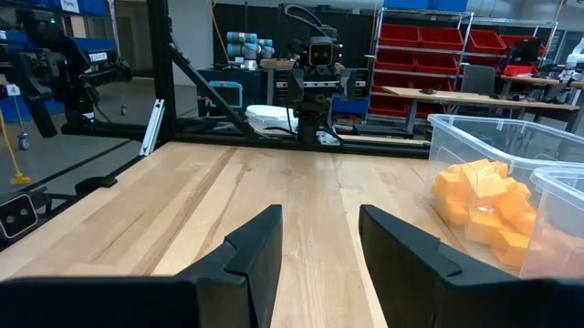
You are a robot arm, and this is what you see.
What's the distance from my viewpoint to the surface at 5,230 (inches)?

Around 13.6in.

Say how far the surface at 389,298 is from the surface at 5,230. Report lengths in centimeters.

~45.6cm

